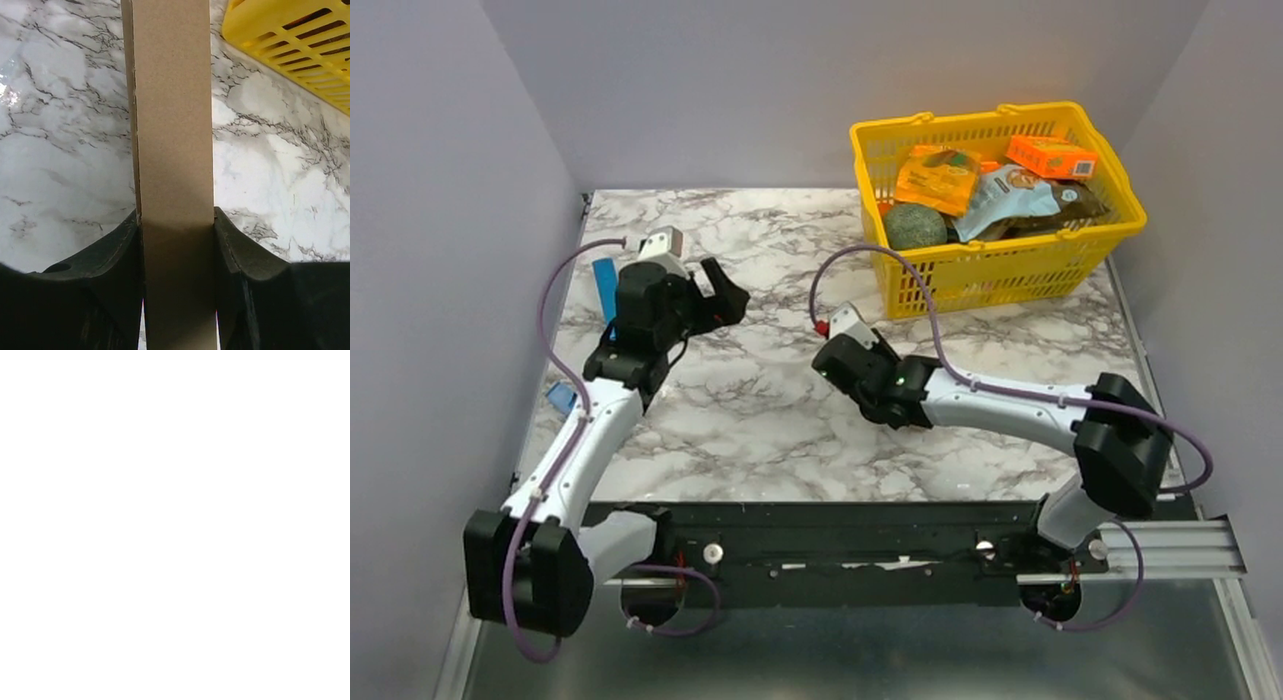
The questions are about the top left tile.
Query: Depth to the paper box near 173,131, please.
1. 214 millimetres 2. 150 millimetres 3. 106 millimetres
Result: 3. 106 millimetres
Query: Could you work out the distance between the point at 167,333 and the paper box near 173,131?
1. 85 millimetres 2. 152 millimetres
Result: 1. 85 millimetres
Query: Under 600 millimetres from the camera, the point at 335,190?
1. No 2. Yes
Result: 2. Yes
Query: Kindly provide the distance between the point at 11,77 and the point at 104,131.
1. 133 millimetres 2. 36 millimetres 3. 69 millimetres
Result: 3. 69 millimetres
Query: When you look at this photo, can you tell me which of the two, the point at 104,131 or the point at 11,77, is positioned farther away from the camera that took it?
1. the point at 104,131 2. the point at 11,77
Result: 1. the point at 104,131
